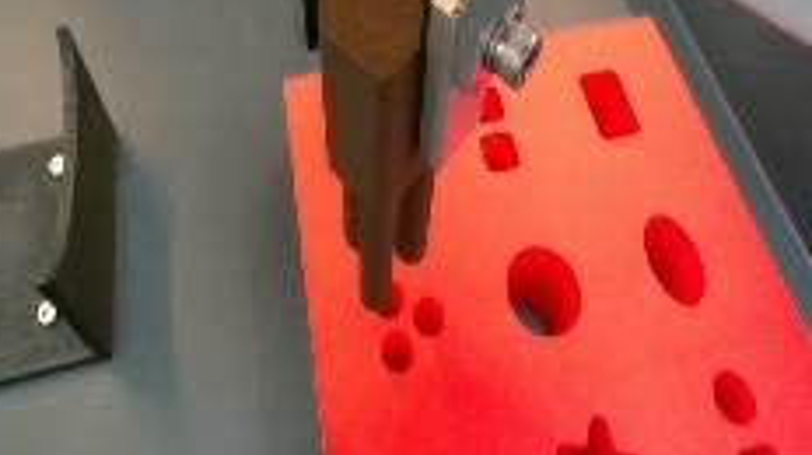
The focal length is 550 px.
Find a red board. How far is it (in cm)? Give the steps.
Pixel: (666, 376)
Edge pixels: (317, 359), (793, 306)
Span in the image = √((793 - 317)² + (359 - 306)²) = 479 px
Physical span ≈ 22.4 cm
Distance = focal length · physical span / span in the image = 550 · 22.4 / 479 = 25.7 cm
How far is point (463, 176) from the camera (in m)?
0.28
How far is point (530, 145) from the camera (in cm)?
29.3
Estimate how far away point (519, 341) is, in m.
0.25
